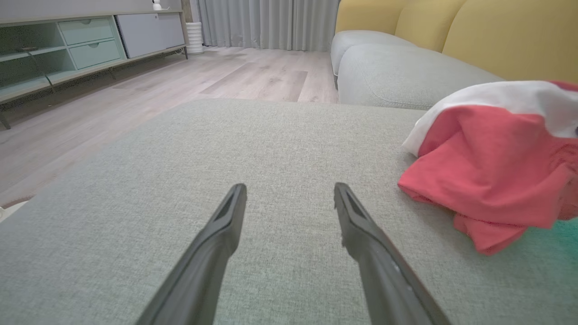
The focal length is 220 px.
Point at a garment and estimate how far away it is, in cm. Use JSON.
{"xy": [492, 141], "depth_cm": 14.4}
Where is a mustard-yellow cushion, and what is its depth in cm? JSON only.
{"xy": [366, 15], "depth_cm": 229.4}
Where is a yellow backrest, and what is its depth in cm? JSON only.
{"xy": [512, 36], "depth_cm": 80.9}
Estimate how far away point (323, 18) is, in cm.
308.8
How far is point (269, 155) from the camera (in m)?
0.254
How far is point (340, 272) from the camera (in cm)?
15.1
